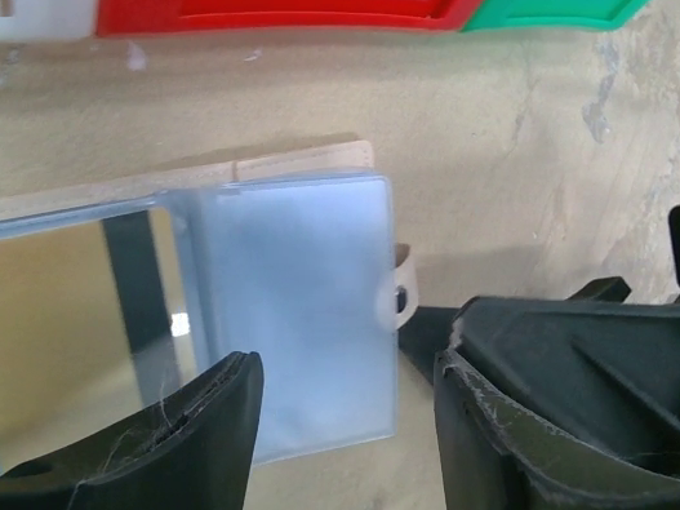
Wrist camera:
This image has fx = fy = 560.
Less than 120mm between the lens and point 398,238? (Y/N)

N.

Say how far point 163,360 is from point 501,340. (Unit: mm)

102mm.

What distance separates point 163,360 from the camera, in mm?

172mm.

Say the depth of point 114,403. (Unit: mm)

166mm.

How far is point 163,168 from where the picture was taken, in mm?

164mm.

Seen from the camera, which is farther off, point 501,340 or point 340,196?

Point 340,196.

